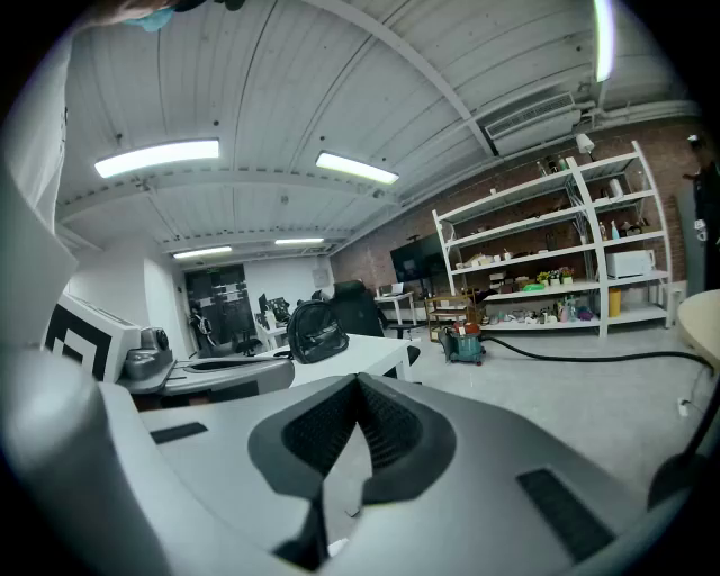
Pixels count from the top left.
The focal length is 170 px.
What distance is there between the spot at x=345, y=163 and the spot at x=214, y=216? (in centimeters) 252 cm
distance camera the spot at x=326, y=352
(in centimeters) 76 cm
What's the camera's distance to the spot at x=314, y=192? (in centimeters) 268 cm
